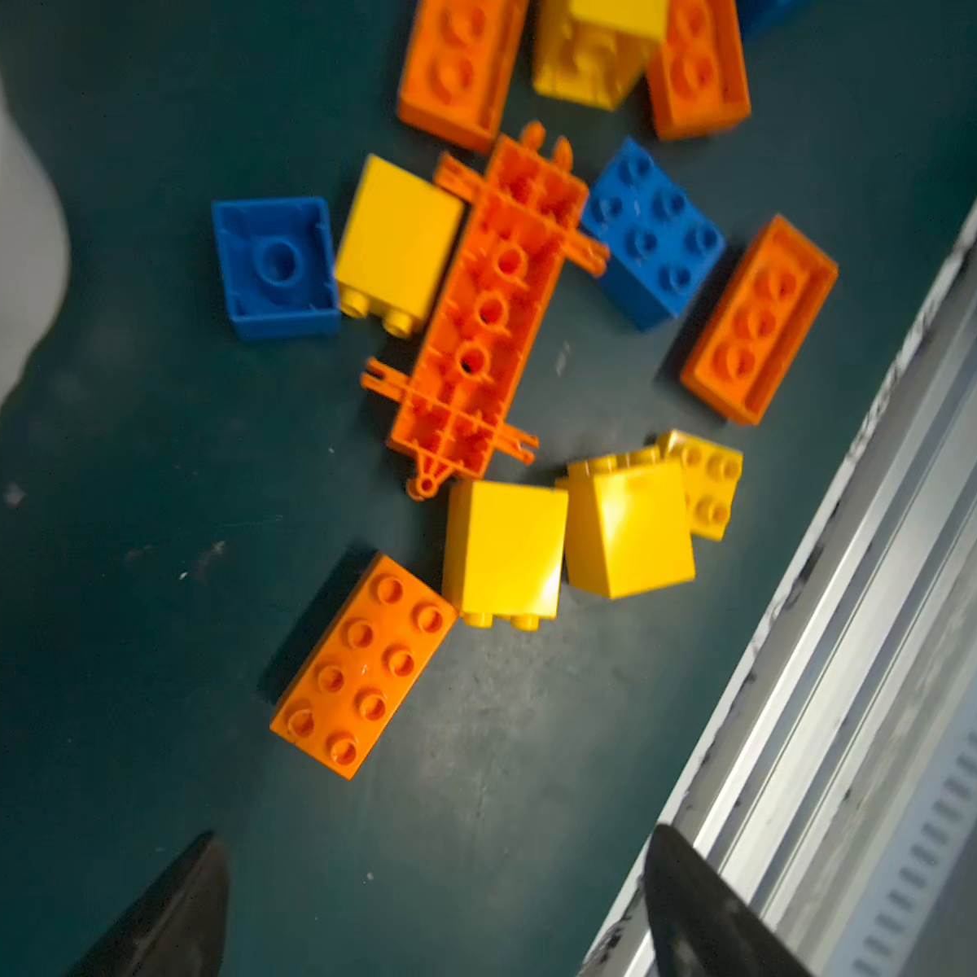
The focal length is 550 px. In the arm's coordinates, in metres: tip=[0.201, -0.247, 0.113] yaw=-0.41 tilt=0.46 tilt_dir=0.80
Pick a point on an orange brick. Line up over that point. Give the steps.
Orange brick: pixel (365, 664)
Spot straight below the gripper: (383, 686)
Error right in the picture ≈ -0.006 m
Error up in the picture ≈ 0.007 m
Picture right, in the arm's axes = (cos(yaw), sin(yaw)) = (cos(-0.41), sin(-0.41)) = (0.917, -0.399)
Picture up, in the arm's axes = (-sin(yaw), cos(yaw)) = (0.399, 0.917)
Move = error right · picture right + error up · picture up = -0.006 · (0.917, -0.399) + 0.007 · (0.399, 0.917) = (-0.003, 0.009) m
New position = tip + move = (0.201, -0.247) + (-0.003, 0.009) = (0.198, -0.238) m
Distance to move = √((-0.003)² + 0.009²) = 0.009 m
Lined up already (within 0.02 m)? 0.009 < 0.02, so yes
